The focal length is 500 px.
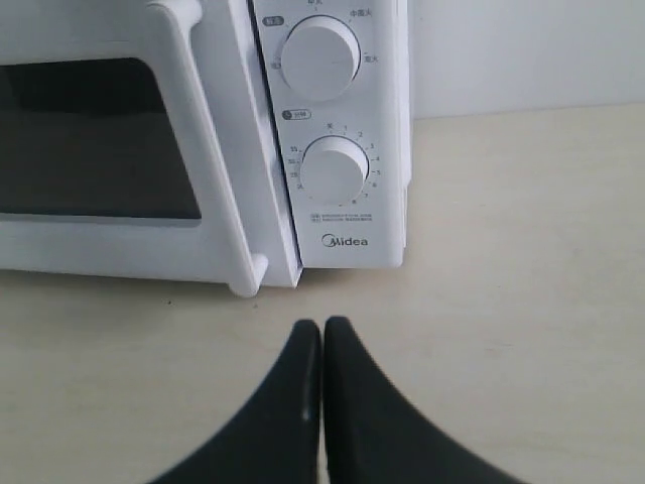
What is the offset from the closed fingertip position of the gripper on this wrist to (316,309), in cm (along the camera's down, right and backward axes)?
(3.3, -0.5, -26.2)

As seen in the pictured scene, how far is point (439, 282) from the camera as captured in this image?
38.8cm

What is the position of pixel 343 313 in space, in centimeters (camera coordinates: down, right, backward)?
(6.8, 1.7, -37.3)

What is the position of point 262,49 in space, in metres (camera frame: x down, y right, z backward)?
(-0.111, -0.038, -0.319)

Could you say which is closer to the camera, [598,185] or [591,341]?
[591,341]

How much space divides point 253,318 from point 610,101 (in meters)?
0.51

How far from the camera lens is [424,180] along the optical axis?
20.96 inches

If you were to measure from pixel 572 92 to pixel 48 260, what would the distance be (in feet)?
1.97

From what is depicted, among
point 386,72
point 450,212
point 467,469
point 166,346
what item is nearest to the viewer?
point 467,469

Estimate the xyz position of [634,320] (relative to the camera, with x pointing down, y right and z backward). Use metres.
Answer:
(0.064, 0.206, -0.331)

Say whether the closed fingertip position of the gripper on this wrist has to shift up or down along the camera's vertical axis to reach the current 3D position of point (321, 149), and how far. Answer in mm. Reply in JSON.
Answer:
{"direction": "up", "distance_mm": 82}

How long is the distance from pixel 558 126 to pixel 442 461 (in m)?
0.62

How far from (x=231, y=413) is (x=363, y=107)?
0.21m

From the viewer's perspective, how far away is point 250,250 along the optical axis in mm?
371

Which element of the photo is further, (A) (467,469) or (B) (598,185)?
(B) (598,185)

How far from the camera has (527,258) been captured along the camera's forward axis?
1.308ft

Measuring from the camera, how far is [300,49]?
294 millimetres

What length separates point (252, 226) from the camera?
0.36 meters

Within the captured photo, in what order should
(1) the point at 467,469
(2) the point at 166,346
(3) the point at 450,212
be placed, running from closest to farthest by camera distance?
(1) the point at 467,469, (2) the point at 166,346, (3) the point at 450,212

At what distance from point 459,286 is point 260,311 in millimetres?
155

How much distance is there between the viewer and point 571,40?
22.70 inches

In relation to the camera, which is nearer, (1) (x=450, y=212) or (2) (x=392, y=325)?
(2) (x=392, y=325)

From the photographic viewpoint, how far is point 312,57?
29.5 cm

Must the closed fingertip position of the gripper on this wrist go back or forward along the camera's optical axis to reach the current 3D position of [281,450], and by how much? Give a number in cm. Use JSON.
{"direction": "back", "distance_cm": 5.3}

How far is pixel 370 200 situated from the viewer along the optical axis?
355 mm

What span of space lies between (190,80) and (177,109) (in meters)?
0.02

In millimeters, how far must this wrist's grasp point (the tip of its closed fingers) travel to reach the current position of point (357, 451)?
54
